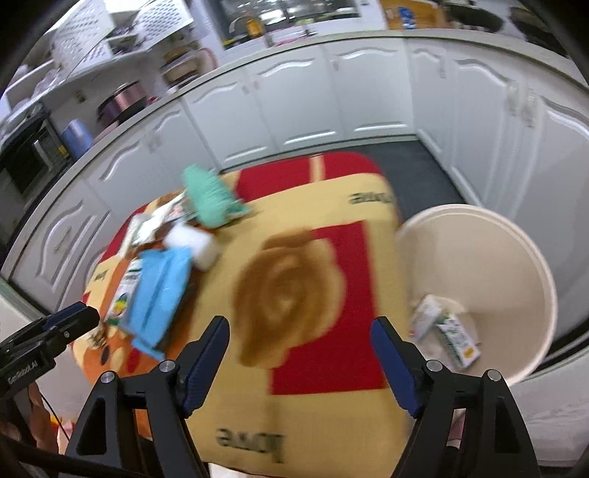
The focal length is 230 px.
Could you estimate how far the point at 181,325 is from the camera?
0.208 metres

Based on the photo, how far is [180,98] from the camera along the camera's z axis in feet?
3.365

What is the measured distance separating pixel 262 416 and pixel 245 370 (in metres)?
0.041

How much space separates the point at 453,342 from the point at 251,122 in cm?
146.5

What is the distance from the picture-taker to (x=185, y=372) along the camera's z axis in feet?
0.224

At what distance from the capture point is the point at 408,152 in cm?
111.1

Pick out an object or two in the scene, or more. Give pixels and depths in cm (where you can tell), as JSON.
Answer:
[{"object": "blue packet", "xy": [159, 291], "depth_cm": 20.2}, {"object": "cream bin", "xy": [523, 253]}, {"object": "dark floor mat", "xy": [412, 173], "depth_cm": 99.8}, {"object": "cloth", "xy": [331, 405], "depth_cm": 13.2}]

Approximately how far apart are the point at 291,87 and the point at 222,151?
25.68 inches

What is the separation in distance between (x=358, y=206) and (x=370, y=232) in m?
0.040

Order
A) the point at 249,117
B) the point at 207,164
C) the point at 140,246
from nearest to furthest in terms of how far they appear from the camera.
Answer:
the point at 140,246 < the point at 249,117 < the point at 207,164

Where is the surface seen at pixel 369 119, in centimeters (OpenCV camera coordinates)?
(44.6, -85.7, 112.9)

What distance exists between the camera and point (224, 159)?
1.442 metres

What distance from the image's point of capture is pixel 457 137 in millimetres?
661

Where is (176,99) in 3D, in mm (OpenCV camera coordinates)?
(-740, -997, 991)

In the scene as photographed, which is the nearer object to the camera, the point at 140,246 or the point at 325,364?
the point at 325,364

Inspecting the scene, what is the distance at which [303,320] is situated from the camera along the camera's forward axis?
6.97 inches

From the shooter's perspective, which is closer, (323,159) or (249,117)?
(323,159)

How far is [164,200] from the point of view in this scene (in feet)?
1.354
